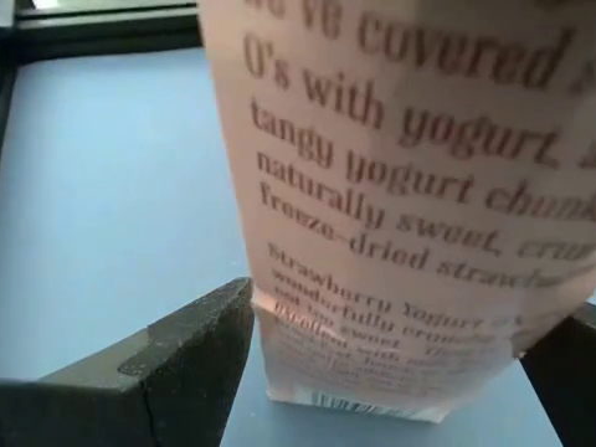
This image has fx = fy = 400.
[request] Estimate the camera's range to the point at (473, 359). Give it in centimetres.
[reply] I'd estimate 8 centimetres.
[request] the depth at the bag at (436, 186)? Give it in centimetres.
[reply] Approximately 4 centimetres.
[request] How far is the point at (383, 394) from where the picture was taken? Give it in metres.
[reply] I'd say 0.10 metres.
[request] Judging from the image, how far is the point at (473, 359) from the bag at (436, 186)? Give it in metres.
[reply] Around 0.05 metres.
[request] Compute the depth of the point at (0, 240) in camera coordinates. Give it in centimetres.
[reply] Approximately 16 centimetres.
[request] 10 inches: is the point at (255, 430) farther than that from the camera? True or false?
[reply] false
